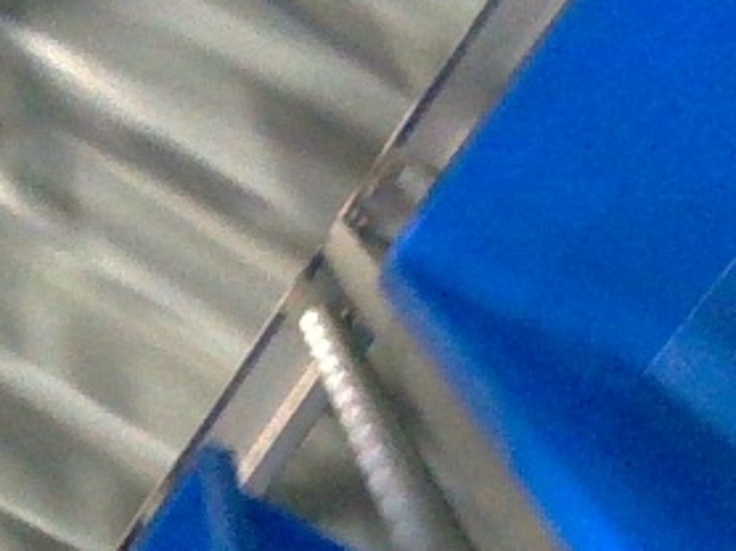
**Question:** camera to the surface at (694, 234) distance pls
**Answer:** 545 mm.

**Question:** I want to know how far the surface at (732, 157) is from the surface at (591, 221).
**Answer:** 74 mm.

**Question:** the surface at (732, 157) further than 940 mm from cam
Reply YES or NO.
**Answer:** NO.

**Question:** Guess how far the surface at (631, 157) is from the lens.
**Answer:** 528 mm.

